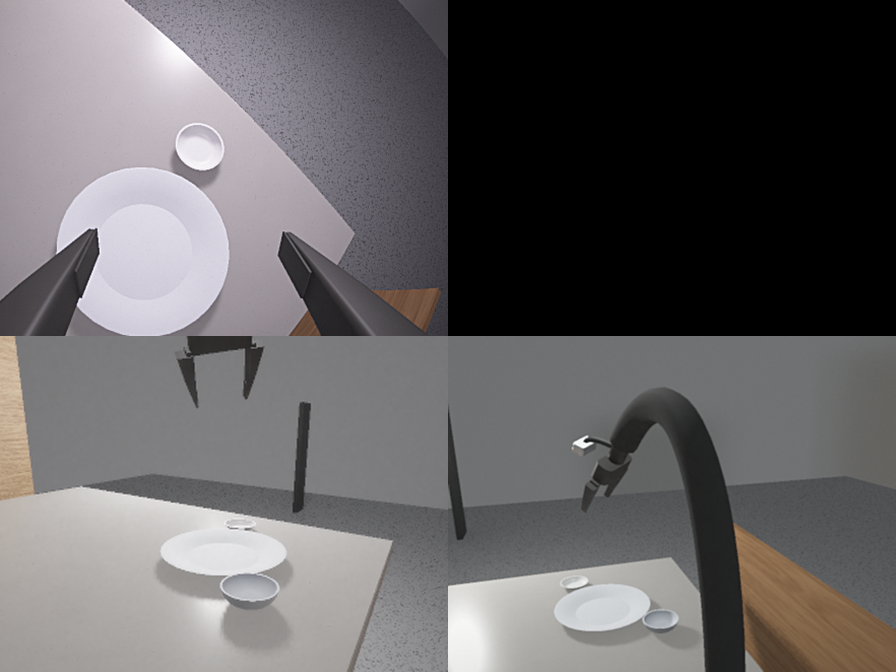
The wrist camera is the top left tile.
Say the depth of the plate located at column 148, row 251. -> That's 0.4 meters.
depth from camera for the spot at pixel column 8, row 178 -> That's 0.4 meters.
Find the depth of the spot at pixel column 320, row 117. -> Its depth is about 1.7 meters.
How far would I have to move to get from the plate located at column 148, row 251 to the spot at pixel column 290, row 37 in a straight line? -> Close to 1.9 meters.
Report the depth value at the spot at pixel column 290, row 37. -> Maybe 1.9 meters.
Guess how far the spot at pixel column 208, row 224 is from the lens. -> Around 0.4 meters.
